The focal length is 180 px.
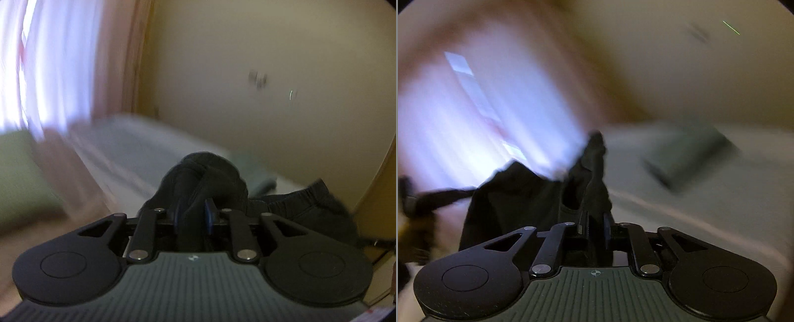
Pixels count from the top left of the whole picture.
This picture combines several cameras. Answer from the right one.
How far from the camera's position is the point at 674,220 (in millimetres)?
518

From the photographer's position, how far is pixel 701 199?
509mm

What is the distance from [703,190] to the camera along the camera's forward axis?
531 millimetres

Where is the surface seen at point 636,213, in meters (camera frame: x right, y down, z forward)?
(0.161, 0.159, 0.647)

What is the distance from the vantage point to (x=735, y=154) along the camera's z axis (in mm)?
530

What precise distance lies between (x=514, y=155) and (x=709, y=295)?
6.017ft

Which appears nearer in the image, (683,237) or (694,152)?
(683,237)

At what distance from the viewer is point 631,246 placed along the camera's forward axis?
2.78 inches

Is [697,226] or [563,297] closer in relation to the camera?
[563,297]

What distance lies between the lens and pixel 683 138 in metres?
0.682

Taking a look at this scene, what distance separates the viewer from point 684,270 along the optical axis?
0.172 ft

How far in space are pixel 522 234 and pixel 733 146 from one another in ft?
2.553

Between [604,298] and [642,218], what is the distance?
1.984 feet

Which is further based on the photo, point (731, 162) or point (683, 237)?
point (731, 162)

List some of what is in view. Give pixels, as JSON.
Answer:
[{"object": "pants", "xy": [593, 173]}]

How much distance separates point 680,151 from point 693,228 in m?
0.314

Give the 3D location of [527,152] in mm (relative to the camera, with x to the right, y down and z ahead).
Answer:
(-618, -156, 1690)

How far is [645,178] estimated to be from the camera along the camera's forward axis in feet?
2.519
